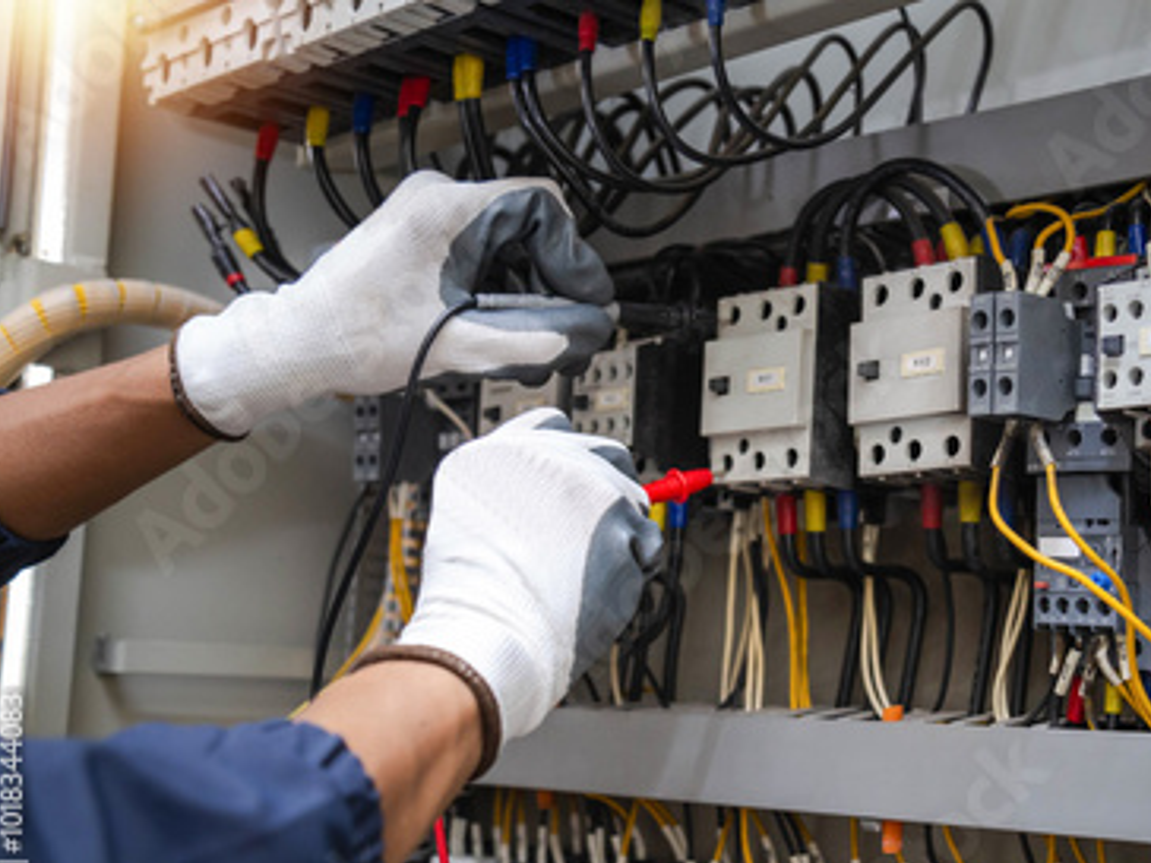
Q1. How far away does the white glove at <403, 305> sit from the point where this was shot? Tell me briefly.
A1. It's roughly 1009 millimeters from the lens.

